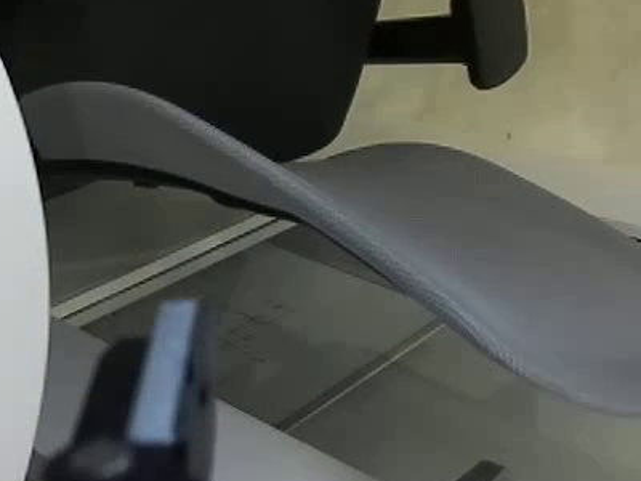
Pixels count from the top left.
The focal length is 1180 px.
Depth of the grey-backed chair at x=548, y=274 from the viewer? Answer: 37.7 in
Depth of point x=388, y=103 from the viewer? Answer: 92.5 in
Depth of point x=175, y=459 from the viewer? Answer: 4.7 in
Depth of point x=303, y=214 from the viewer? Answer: 35.0 in
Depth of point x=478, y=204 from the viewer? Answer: 44.2 in
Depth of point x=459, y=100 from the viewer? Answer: 99.4 in
